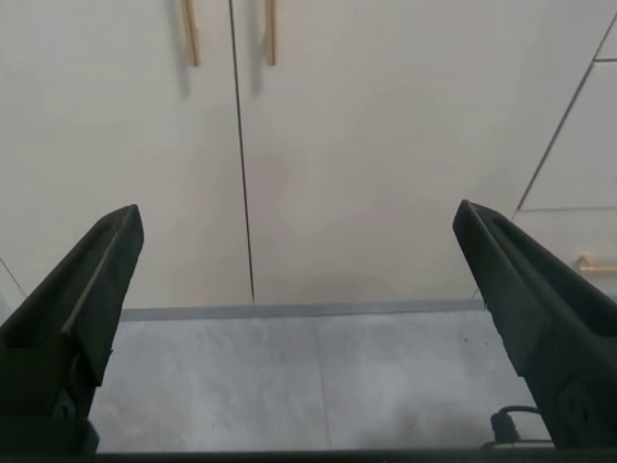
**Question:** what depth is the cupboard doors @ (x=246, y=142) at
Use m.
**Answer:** It's 0.521 m away.

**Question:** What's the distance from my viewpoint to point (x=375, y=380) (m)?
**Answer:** It's 0.788 m away.

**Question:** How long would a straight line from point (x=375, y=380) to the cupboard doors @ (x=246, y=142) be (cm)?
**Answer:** About 51.2 cm.

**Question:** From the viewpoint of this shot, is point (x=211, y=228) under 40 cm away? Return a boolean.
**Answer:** False

